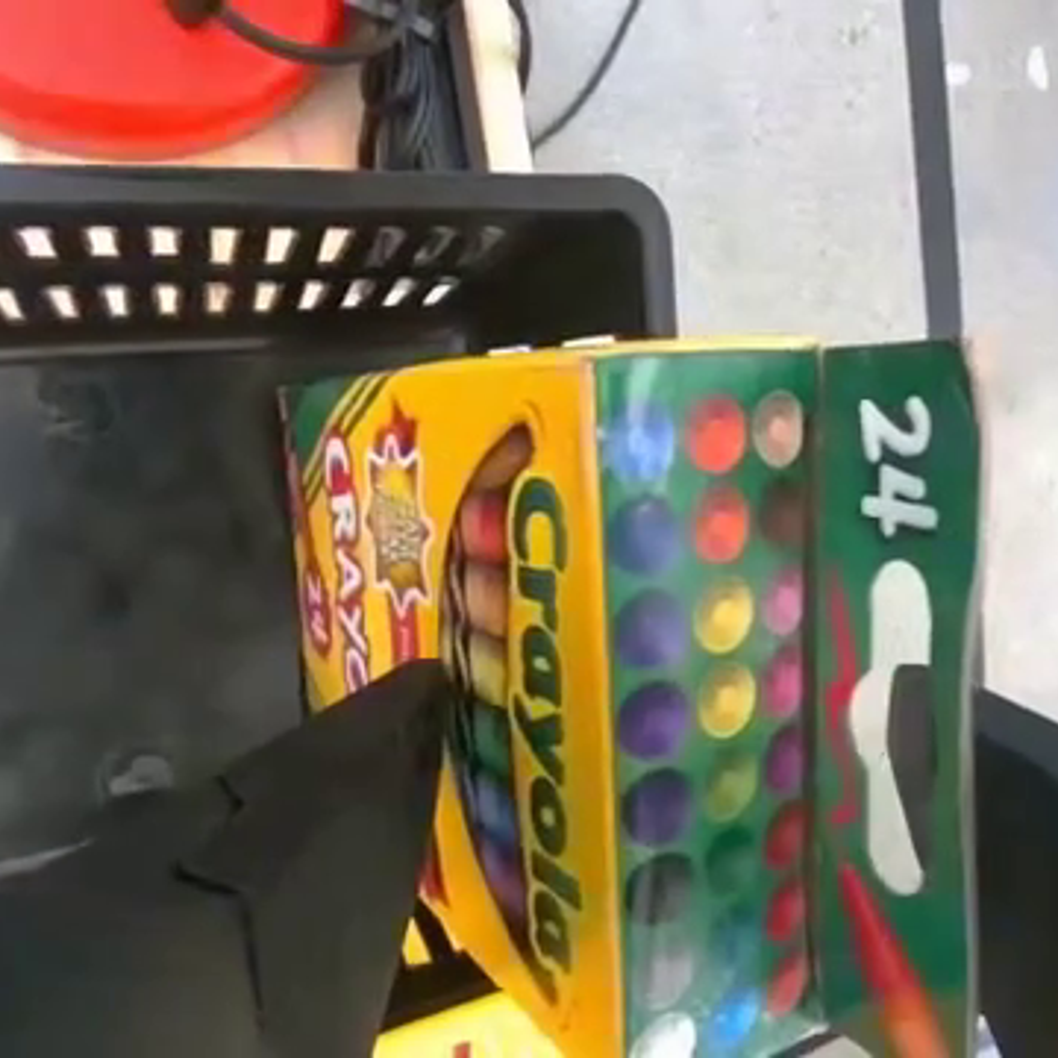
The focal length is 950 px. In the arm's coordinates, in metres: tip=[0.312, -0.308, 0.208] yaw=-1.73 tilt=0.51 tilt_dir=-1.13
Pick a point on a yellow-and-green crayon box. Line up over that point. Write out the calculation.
Yellow-and-green crayon box: pixel (662, 692)
Where the gripper would land: (686, 694)
Offset right in the picture ≈ -0.013 m
Offset up in the picture ≈ 0.007 m
Picture right, in the arm's axes = (cos(yaw), sin(yaw)) = (cos(-1.73), sin(-1.73)) = (-0.159, -0.987)
Picture up, in the arm's axes = (-sin(yaw), cos(yaw)) = (0.987, -0.159)
Move = offset right × picture right + offset up × picture up = -0.013 × (-0.159, -0.987) + 0.007 × (0.987, -0.159) = (0.009, 0.012) m
Goal = tip + move = (0.312, -0.308) + (0.009, 0.012) = (0.321, -0.296) m
Distance to move = √(0.009² + 0.012²) = 0.015 m
Lined up before the move (within 0.02 m)? 0.015 < 0.02, so yes
